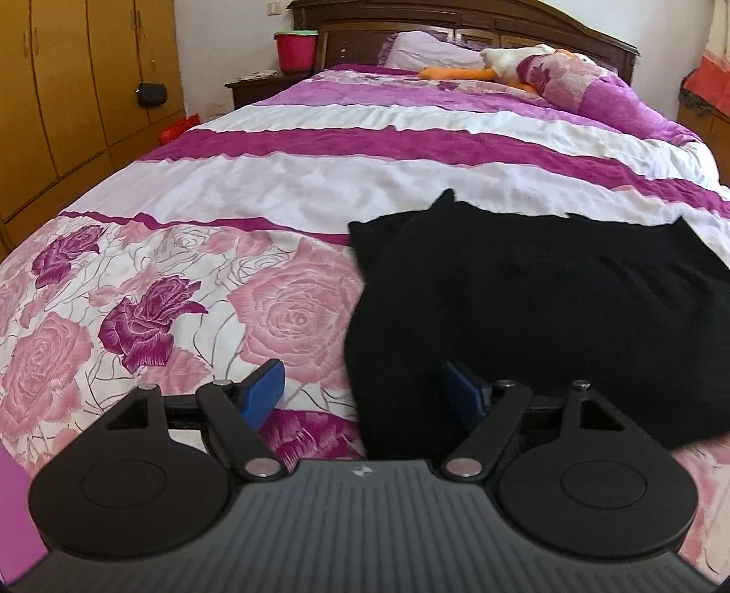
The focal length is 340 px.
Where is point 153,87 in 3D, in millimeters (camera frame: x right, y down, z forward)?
(-1353, -1275, 1610)

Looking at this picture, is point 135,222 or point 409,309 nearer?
point 409,309

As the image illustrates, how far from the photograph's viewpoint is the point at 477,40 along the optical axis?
145.4 centimetres

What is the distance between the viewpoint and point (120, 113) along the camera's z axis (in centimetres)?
144.0

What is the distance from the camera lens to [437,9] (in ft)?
4.61

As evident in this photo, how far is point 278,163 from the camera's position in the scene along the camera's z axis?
42.7 cm

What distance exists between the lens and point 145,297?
0.23 meters

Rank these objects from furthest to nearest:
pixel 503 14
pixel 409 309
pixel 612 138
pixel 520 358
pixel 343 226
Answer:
pixel 503 14 → pixel 612 138 → pixel 343 226 → pixel 409 309 → pixel 520 358

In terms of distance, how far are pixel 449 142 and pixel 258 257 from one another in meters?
0.39

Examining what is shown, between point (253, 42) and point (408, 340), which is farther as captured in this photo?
point (253, 42)

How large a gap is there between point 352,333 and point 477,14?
205.5 centimetres

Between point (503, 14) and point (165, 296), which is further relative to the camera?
point (503, 14)

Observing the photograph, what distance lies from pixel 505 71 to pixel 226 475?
5.045 ft

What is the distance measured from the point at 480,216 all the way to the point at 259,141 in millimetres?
440

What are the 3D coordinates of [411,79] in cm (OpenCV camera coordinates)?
(19.8, -86.2, 123.2)

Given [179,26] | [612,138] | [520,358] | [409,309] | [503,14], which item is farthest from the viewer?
[179,26]

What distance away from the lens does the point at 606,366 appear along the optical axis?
6.13 inches

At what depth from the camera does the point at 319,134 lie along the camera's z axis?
57.3cm

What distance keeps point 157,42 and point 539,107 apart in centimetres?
228.6

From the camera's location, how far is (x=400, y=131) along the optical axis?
56.0cm

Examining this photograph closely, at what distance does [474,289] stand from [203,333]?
0.18 metres

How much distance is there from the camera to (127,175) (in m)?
0.48

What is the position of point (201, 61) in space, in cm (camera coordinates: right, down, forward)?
(-113.9, -156.5, 180.8)
